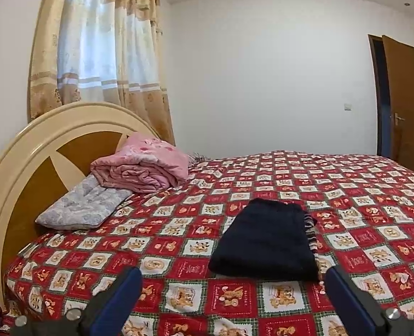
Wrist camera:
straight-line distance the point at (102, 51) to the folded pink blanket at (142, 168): 0.888 m
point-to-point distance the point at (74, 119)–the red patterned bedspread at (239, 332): 1.160 m
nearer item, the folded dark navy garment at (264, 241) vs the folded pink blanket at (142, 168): the folded dark navy garment
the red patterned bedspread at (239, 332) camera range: 0.261 m
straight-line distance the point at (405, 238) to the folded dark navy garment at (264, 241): 0.415 m
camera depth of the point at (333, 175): 1.001 m
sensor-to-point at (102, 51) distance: 1.194 m
